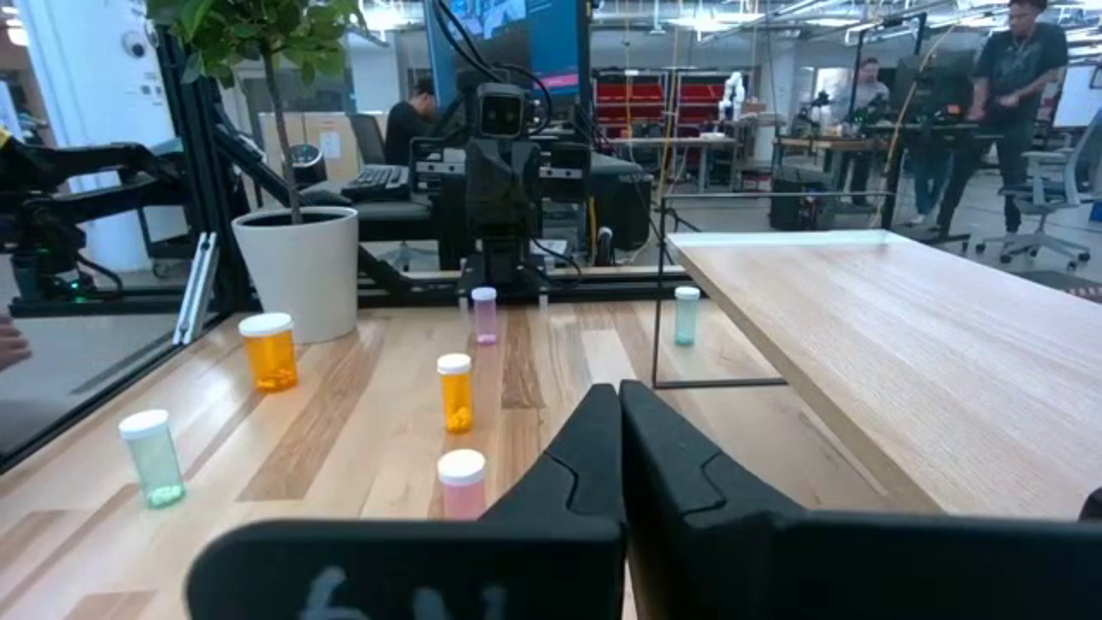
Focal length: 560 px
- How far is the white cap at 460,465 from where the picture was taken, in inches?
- The camera is 12.1 in from the white cap at 460,465.
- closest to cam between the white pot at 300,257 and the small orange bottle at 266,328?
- Closer: the small orange bottle
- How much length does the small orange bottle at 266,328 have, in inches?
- It's about 2.9 in long.
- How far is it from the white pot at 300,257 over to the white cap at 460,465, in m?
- Roughly 0.389 m.
